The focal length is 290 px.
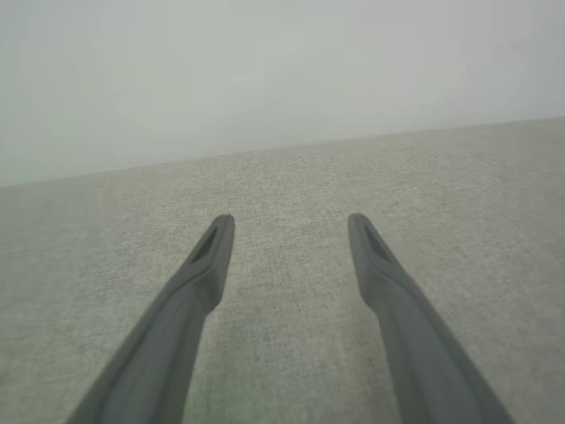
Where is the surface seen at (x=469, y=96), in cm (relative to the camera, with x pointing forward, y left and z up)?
(47.7, -33.2, 20.5)

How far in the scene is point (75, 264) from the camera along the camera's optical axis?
16.7cm

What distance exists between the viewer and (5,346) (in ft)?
0.416

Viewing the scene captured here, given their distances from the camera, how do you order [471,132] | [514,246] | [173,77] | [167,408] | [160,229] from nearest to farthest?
[167,408], [514,246], [160,229], [471,132], [173,77]

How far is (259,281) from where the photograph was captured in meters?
0.143

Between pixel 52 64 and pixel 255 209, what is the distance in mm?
360

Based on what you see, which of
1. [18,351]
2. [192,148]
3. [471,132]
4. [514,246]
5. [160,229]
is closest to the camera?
[18,351]

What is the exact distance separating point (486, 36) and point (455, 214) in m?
0.441

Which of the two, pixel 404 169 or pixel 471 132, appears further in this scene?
pixel 471 132

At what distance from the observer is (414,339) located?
0.198ft

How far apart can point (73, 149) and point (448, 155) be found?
475mm

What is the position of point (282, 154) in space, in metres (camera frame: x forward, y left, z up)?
(0.281, -0.001, 0.057)

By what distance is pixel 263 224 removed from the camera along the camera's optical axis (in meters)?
0.181

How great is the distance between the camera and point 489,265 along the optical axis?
0.447 ft

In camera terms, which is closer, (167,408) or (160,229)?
(167,408)

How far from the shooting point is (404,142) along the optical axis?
276mm

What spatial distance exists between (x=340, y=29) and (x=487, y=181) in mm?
308

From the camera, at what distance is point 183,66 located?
0.381 meters

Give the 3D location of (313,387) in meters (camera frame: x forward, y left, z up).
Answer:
(0.102, -0.011, -0.062)

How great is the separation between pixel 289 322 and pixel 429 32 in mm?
481

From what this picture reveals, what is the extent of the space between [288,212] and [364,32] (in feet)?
1.146

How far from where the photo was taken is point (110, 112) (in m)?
0.398

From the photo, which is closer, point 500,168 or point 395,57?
point 500,168
